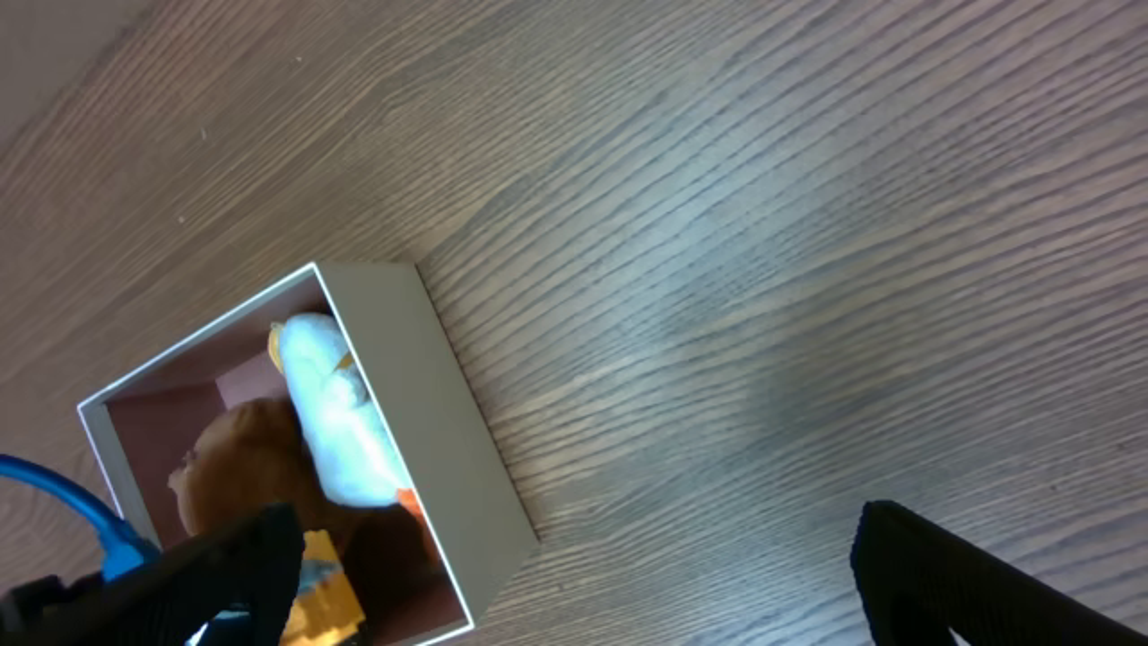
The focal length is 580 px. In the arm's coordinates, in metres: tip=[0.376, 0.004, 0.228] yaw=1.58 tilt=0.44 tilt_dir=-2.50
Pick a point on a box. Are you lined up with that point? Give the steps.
Box: pixel (146, 415)
Spot straight below the gripper: (686, 351)
Offset right in the picture ≈ -0.333 m
Offset up in the picture ≈ -0.047 m
Picture right, in the arm's axes = (cos(yaw), sin(yaw)) = (cos(1.58), sin(1.58)) = (-0.009, 1.000)
Picture up, in the arm's axes = (-sin(yaw), cos(yaw)) = (-1.000, -0.009)
Move = offset right × picture right + offset up × picture up = -0.333 × (-0.009, 1.000) + (-0.047) × (-1.000, -0.009) = (0.050, -0.333) m
Goal = tip + move = (0.376, 0.004) + (0.050, -0.333) = (0.426, -0.329) m
Distance to move = √(0.050² + (-0.333)²) = 0.337 m
Lined up (within 0.02 m)? 0.337 ≥ 0.02, so no
